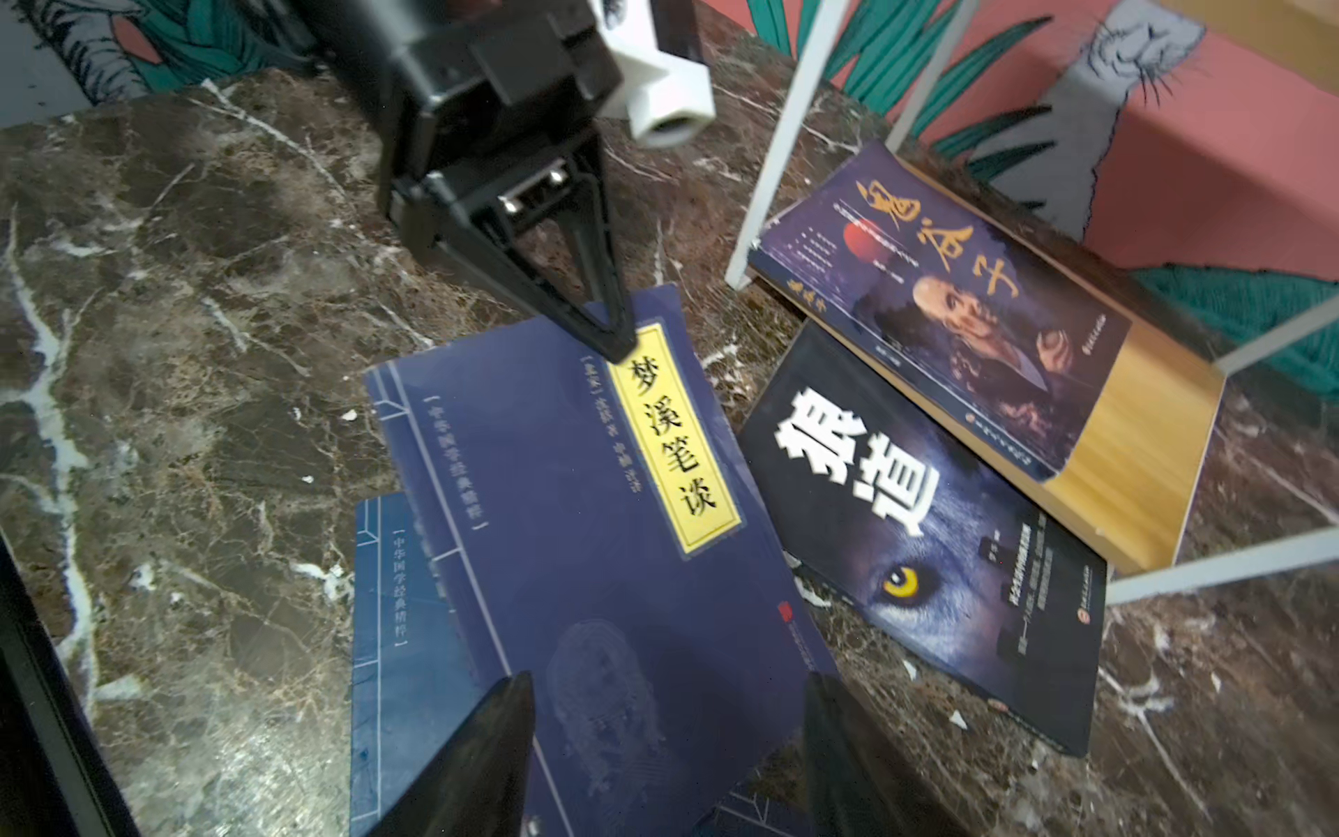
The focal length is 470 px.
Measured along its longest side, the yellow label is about 0.083 m.
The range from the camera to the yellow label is 0.201 m.
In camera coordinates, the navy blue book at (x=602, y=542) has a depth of 0.175 m.
